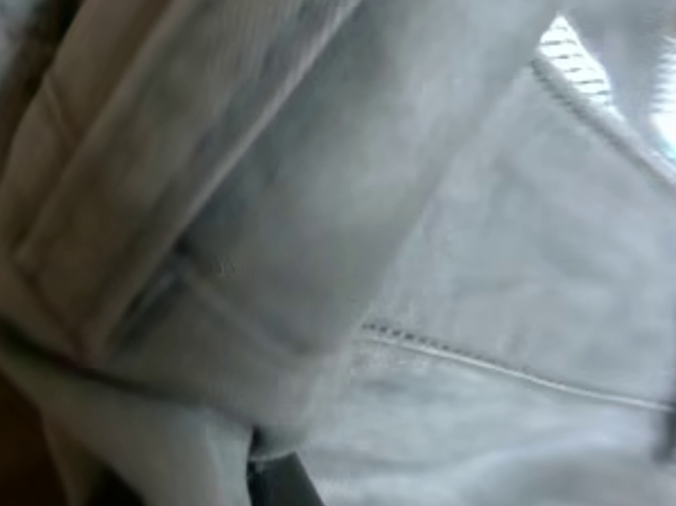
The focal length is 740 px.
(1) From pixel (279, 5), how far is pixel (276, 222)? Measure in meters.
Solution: 0.037 m.
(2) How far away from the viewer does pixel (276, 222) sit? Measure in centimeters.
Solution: 12.4 cm.
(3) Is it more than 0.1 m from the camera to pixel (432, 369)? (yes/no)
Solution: Yes.
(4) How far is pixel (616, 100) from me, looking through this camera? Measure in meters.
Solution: 0.186 m.
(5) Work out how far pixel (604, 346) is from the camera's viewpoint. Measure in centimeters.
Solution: 18.7 cm.
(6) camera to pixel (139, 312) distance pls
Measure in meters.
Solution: 0.108 m.
